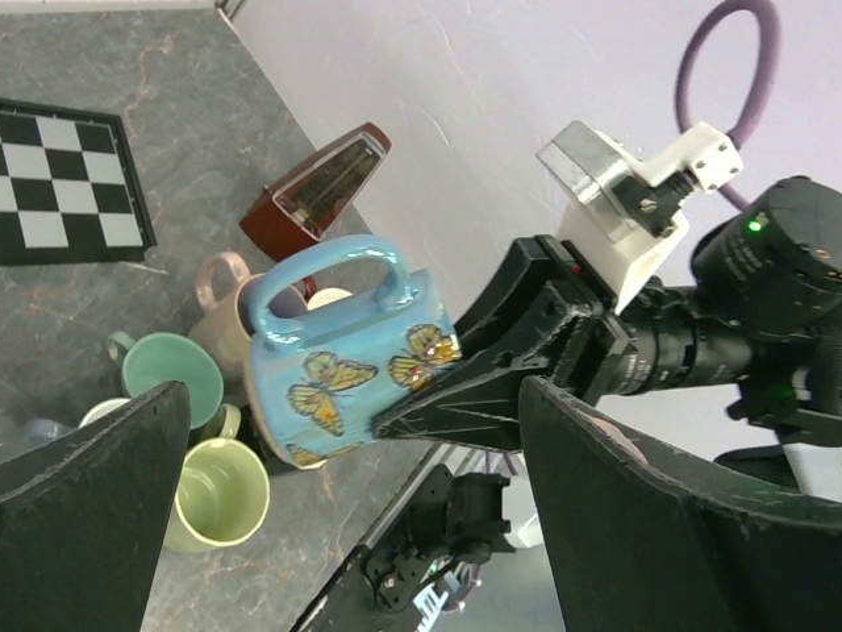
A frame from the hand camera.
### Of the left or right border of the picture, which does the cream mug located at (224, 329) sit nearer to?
left

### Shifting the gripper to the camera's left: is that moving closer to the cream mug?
yes

